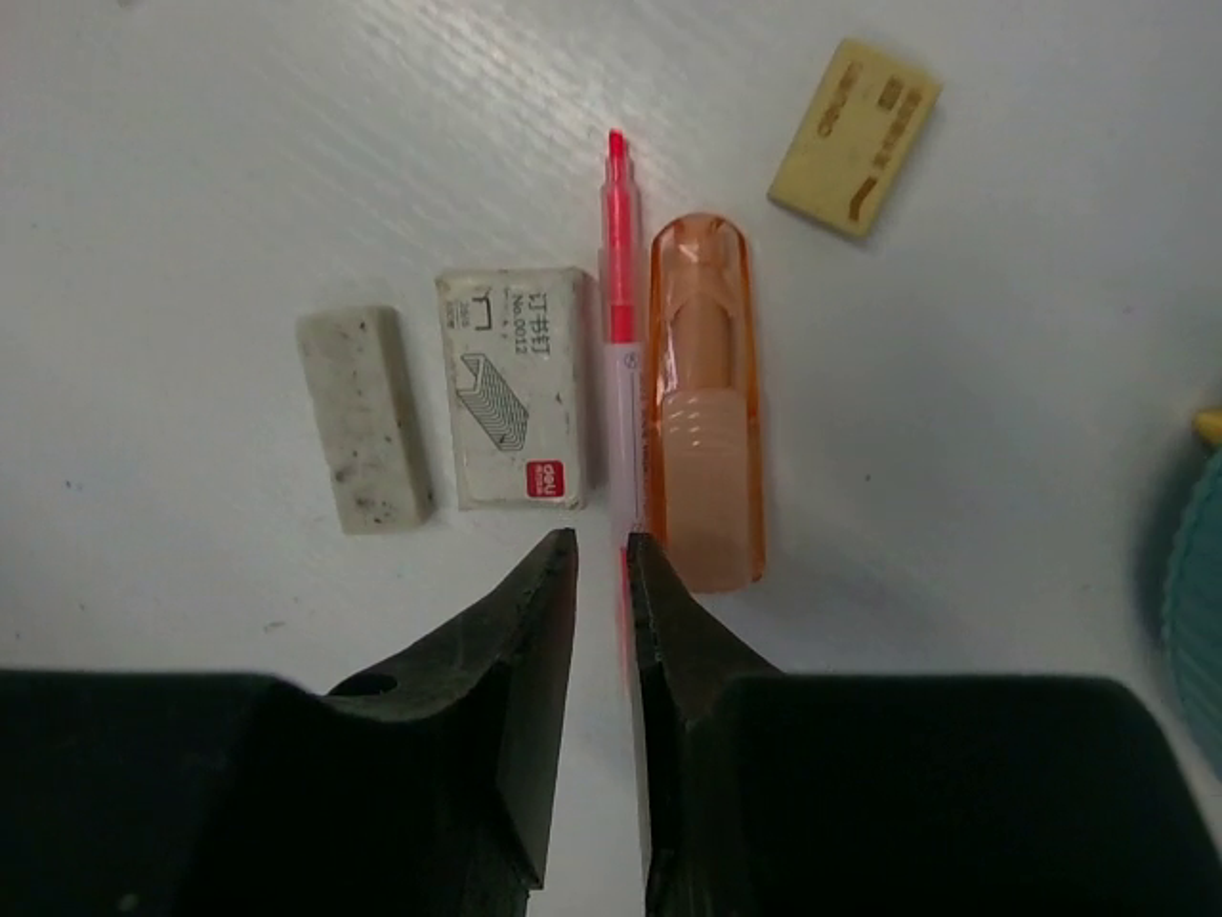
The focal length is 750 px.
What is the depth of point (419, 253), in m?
0.173
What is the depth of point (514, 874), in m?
0.081
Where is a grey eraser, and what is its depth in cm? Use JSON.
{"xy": [361, 419], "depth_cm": 17.5}
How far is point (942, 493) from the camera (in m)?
0.174
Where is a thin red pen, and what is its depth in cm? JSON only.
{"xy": [617, 285], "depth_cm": 16.6}
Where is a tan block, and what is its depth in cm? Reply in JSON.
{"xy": [856, 136], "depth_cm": 14.6}
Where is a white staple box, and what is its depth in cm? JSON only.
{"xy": [514, 384], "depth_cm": 16.4}
